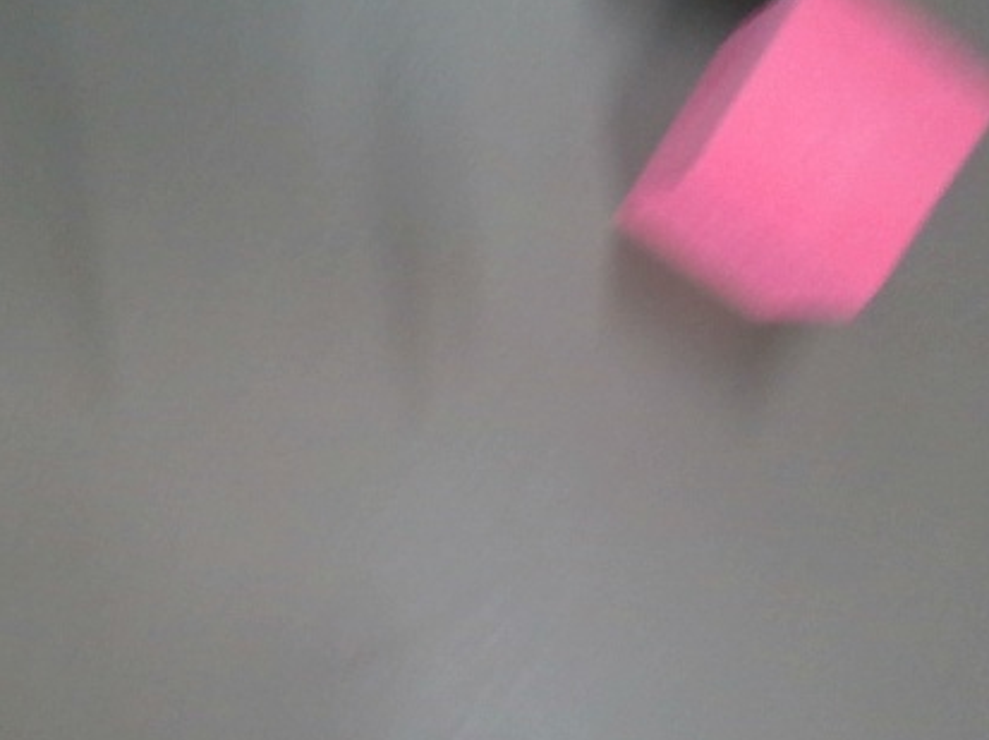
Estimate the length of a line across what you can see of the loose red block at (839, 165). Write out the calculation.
Real span ~ 7.4 cm
Edges: (705, 73), (922, 222)
Span in the image = sqrt((922 - 705)**2 + (222 - 73)**2) = 263 px
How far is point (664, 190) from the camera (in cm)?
24.5
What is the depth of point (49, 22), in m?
0.27
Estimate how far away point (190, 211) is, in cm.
28.0
